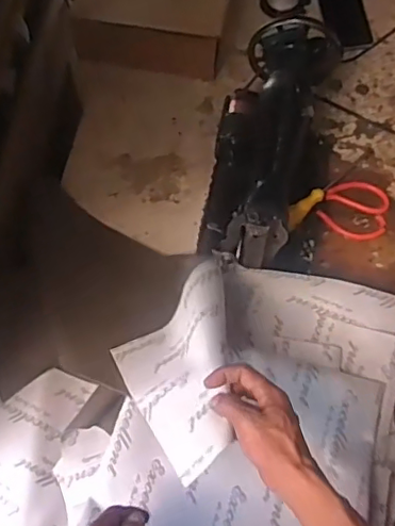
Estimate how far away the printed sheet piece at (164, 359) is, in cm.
70.1
